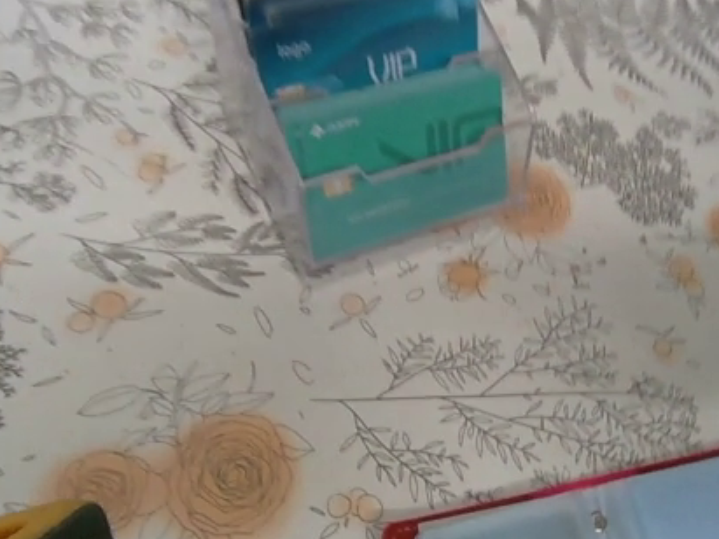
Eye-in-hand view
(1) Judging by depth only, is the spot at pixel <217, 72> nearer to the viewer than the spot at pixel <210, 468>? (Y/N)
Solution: N
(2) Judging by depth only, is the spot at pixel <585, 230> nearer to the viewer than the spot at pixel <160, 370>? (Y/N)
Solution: N
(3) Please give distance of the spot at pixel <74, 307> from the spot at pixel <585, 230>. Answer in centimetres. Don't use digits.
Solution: twenty-one centimetres
